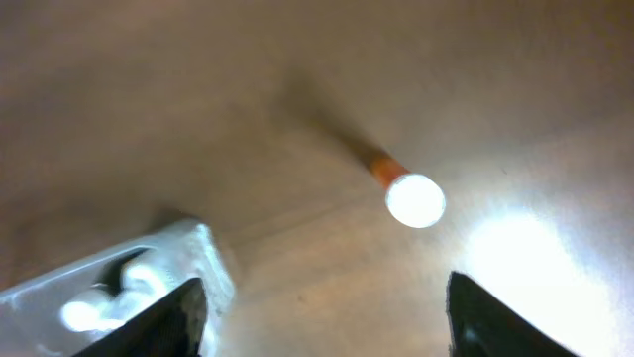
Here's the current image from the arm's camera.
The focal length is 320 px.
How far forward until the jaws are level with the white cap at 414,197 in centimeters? The white cap at 414,197 is 11.9 centimeters ahead.
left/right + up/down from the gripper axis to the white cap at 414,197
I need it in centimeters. You'd move 6.7 centimeters to the right and 3.1 centimeters down.
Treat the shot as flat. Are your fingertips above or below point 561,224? In the shot, the fingertips are below point 561,224.
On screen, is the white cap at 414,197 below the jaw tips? No.
